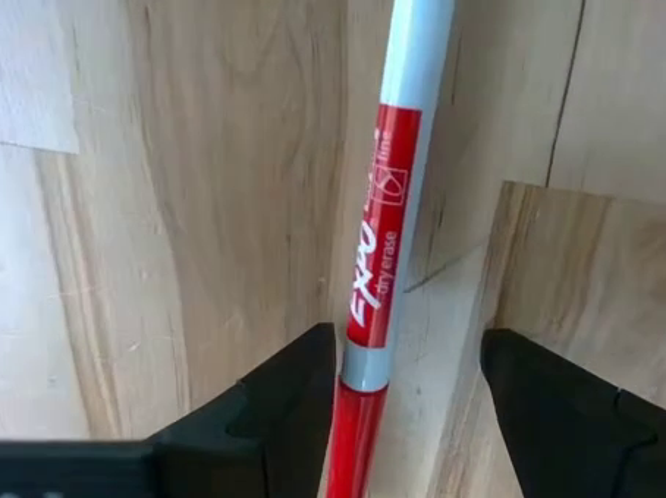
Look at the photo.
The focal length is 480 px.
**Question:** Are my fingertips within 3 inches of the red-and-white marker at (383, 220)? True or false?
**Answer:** true

